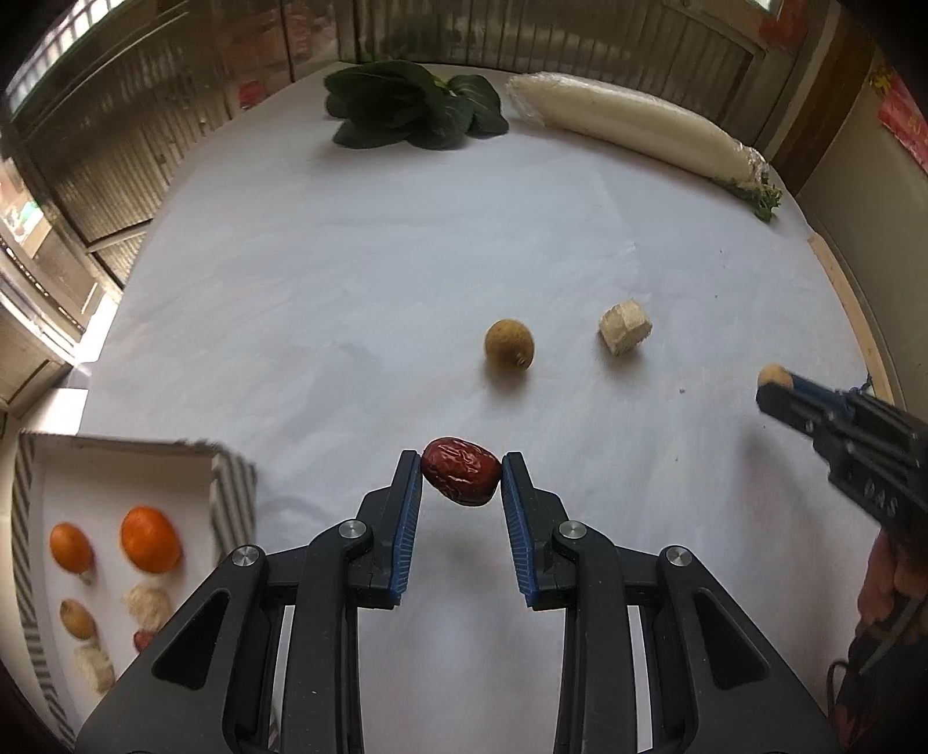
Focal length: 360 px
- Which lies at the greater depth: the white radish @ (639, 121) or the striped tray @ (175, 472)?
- That's the white radish.
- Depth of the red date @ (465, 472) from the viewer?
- 11.1 cm.
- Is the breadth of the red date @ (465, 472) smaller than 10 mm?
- no
